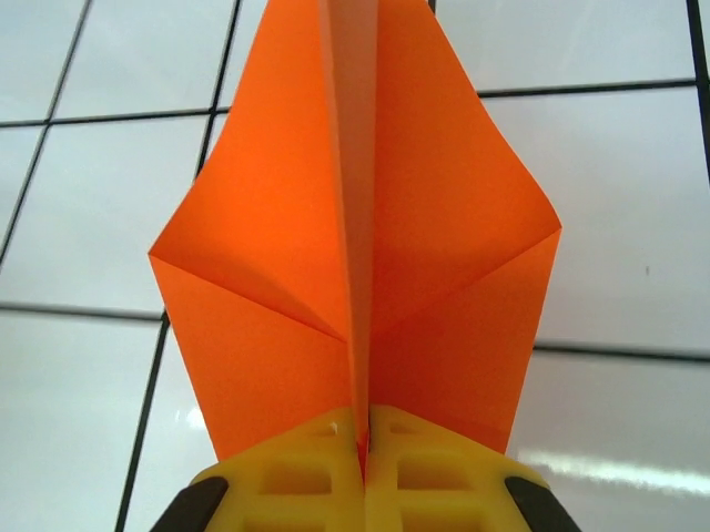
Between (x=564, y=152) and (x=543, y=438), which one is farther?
(x=564, y=152)

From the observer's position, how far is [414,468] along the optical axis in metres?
0.071

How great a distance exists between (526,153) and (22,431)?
231mm

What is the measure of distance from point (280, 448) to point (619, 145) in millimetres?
157

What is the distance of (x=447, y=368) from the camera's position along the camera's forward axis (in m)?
0.096

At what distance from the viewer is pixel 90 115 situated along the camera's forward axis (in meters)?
0.226

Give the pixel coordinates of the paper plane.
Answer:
[355, 221]

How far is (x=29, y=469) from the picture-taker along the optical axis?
6.84 inches

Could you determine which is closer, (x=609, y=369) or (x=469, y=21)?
(x=609, y=369)

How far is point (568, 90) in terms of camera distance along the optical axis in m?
0.169

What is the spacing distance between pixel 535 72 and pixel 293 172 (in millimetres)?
128

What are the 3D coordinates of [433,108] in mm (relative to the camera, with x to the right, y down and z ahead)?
(17, -35, 95)

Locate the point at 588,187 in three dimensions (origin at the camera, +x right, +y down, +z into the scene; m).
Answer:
(0.084, -0.030, 0.155)

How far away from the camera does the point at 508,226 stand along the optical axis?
0.320ft

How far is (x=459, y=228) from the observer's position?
96mm

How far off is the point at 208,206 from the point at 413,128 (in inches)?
2.06

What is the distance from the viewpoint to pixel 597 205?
0.153 metres

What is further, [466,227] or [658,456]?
[658,456]
